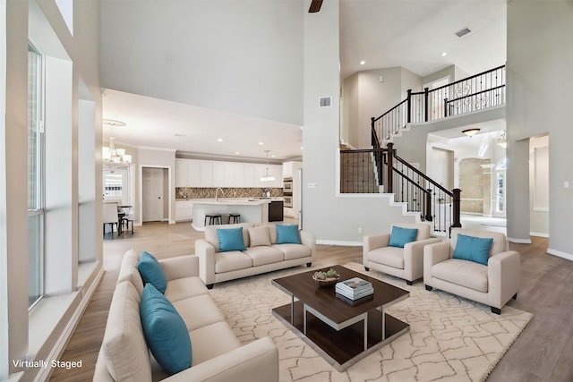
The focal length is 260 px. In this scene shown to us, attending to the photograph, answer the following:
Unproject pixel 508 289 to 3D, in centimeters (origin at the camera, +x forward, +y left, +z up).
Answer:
(271, -235, -105)

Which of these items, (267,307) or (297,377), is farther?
(267,307)

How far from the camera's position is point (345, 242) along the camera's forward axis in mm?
5797

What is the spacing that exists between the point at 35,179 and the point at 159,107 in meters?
2.81

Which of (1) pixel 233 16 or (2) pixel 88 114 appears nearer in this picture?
(2) pixel 88 114

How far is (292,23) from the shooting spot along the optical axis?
6.00 meters

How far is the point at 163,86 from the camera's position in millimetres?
4484

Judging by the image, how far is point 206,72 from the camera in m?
4.92

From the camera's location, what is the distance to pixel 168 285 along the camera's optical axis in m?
2.45

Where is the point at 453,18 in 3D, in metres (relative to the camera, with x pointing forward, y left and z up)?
(6.50, -4.25, 4.40)

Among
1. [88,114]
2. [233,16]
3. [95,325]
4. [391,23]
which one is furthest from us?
[391,23]

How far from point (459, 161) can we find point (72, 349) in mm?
13082

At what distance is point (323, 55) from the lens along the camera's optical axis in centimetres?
600

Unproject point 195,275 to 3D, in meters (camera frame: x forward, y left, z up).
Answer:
(2.78, 0.99, -0.93)

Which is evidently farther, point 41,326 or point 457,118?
point 457,118

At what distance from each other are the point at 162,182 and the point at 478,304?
9.88m

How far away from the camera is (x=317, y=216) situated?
5988 millimetres

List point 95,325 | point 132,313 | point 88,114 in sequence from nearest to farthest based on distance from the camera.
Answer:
1. point 132,313
2. point 95,325
3. point 88,114

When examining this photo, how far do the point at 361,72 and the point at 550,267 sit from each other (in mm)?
7831

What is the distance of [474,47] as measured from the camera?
7770mm

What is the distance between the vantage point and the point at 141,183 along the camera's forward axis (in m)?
8.86

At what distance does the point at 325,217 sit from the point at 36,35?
17.1ft

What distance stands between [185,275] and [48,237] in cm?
134
